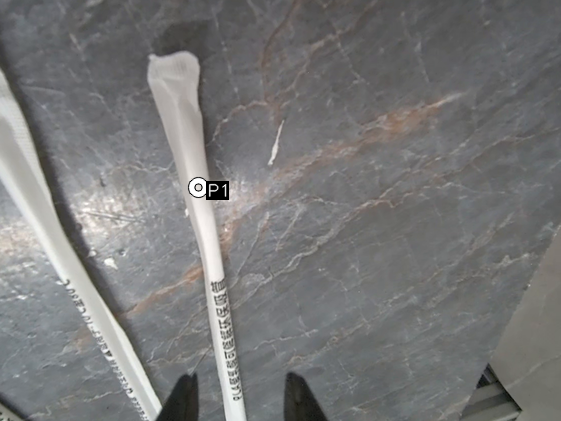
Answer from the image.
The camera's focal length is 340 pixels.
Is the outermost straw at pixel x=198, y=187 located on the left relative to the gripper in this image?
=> yes
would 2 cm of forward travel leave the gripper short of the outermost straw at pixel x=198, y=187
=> yes
